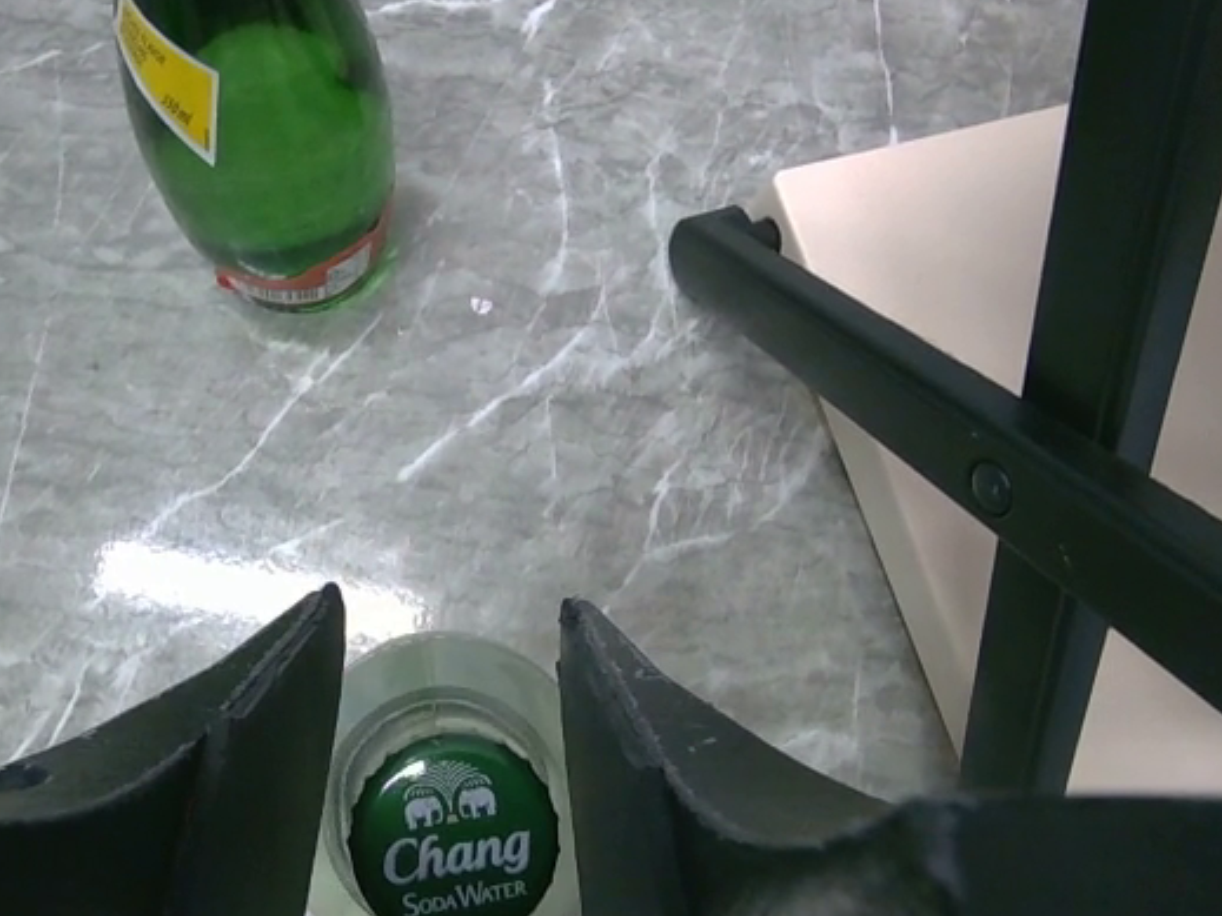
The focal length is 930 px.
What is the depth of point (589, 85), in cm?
33.7
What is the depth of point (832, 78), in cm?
34.6
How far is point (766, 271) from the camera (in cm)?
26.3
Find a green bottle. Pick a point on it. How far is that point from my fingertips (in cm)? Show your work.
Where the fingertips would meet: at (449, 617), depth ≈ 14.9 cm
Green bottle: at (250, 71), depth ≈ 20.3 cm
Ahead = object depth - fingertip depth = 20.3 - 14.9 = 5.4 cm
Right of the fingertips ≈ -4.6 cm
Down from the fingertips ≈ -11.4 cm
Total distance = sqrt(ahead^2 + right^2 + down^2) = sqrt(5.4^2 + (-4.6)^2 + (-11.4)^2) = 13.4 cm
